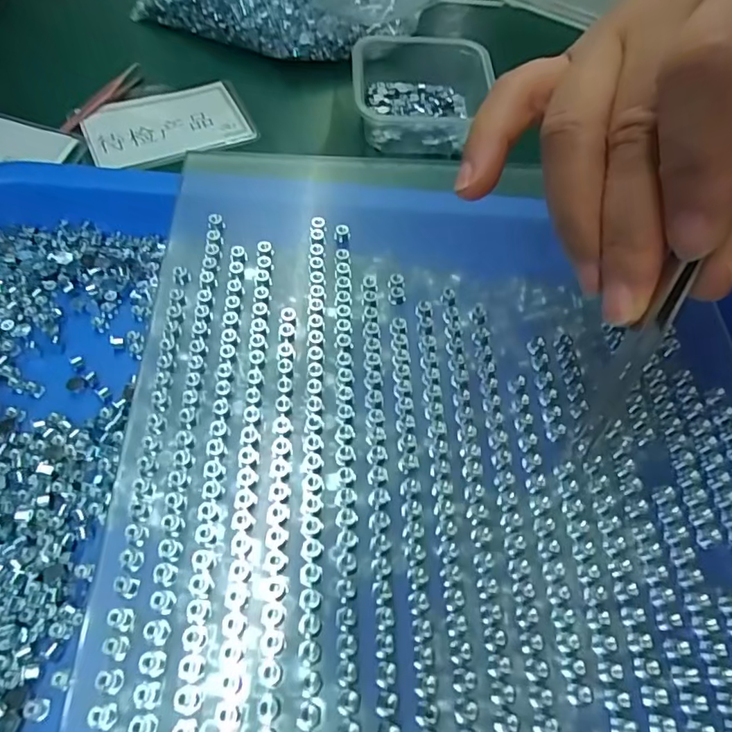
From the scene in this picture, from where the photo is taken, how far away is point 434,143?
31.8cm

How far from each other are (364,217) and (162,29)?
23.8 centimetres

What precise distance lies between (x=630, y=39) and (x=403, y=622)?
6.55 inches

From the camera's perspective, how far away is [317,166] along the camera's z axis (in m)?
0.254

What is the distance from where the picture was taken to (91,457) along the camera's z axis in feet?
0.680

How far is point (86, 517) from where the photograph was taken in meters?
0.198

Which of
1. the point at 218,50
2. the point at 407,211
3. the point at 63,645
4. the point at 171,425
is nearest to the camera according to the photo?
the point at 63,645

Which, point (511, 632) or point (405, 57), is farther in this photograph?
point (405, 57)

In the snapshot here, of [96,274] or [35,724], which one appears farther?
[96,274]

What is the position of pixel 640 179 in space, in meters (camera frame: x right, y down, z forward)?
(0.068, -0.046, 0.135)

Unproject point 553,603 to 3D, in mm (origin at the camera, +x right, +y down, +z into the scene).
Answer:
(55, 70, 162)

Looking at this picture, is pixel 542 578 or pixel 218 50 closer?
pixel 542 578

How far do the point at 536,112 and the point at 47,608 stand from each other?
0.220 m

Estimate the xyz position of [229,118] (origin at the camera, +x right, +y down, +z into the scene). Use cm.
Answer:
(-8.0, -14.4, 32.1)

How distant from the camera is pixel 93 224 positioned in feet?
0.840

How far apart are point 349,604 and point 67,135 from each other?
0.292 m

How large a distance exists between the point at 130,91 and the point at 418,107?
172 mm

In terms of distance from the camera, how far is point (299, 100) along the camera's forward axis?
0.379m

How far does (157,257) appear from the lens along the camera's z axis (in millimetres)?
255

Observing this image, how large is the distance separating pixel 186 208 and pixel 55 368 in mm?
88

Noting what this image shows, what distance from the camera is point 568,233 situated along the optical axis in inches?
6.06

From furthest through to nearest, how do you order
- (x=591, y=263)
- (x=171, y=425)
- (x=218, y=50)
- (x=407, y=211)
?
(x=218, y=50) → (x=407, y=211) → (x=171, y=425) → (x=591, y=263)

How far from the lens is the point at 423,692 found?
0.149m
